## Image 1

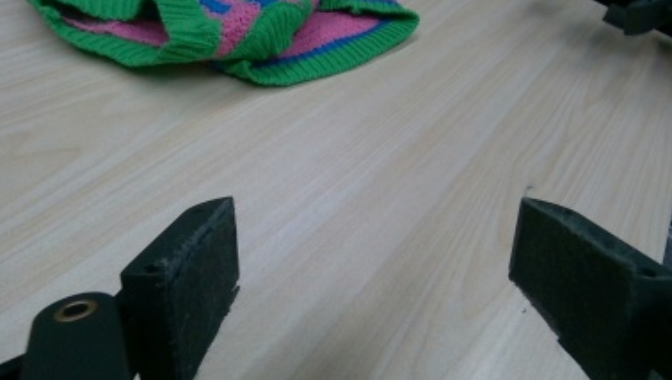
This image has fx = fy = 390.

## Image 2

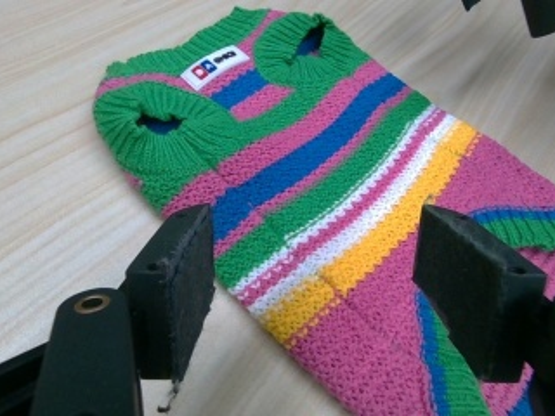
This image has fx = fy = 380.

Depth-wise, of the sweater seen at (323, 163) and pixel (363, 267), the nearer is pixel (363, 267).
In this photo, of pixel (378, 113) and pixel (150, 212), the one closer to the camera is pixel (150, 212).
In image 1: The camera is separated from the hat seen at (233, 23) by 19.3 centimetres.
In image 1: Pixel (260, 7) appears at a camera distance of 20.5 centimetres.
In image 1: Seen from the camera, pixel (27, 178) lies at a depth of 15.7 centimetres.
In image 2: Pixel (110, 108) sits 17.4 centimetres from the camera.
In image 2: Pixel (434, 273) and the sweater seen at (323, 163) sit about 10.5 centimetres from each other.
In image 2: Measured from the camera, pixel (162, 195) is 16.5 centimetres away.
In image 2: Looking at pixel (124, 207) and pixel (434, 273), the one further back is pixel (124, 207).
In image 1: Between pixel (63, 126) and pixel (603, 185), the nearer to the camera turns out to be pixel (63, 126).
